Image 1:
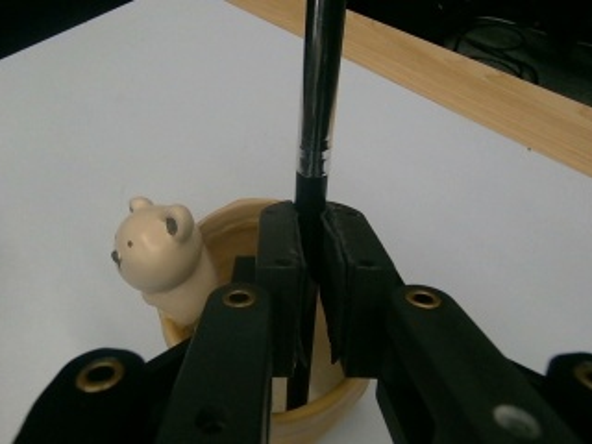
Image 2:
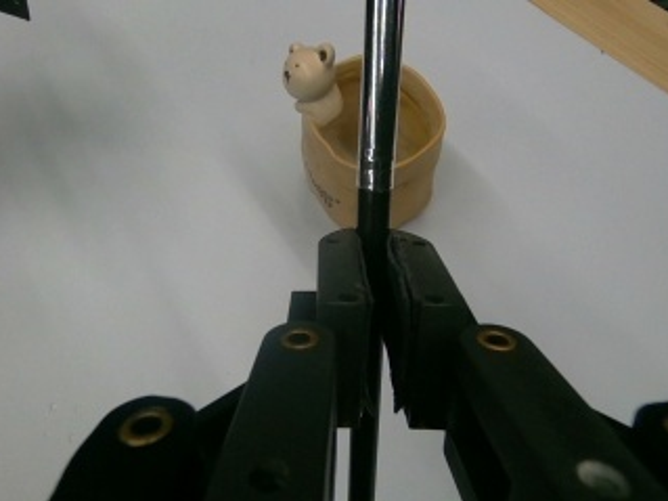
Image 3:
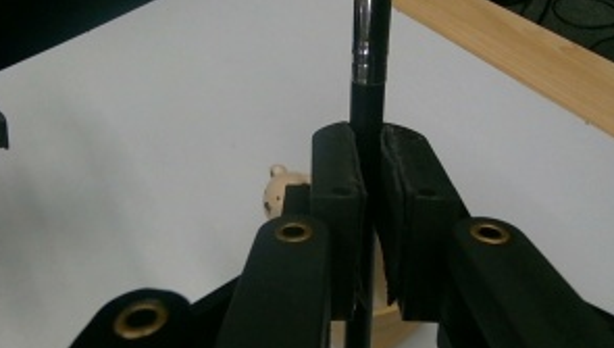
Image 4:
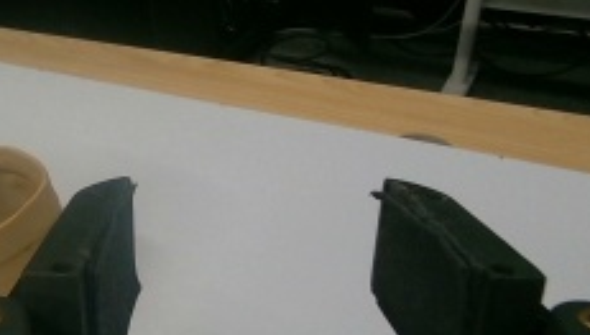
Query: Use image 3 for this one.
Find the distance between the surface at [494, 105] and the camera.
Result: 0.344 metres
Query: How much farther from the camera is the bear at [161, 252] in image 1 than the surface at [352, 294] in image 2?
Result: 0.029 metres
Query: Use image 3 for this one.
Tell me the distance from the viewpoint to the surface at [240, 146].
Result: 0.353 metres
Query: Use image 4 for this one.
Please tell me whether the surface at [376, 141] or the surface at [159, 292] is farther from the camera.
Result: the surface at [376, 141]
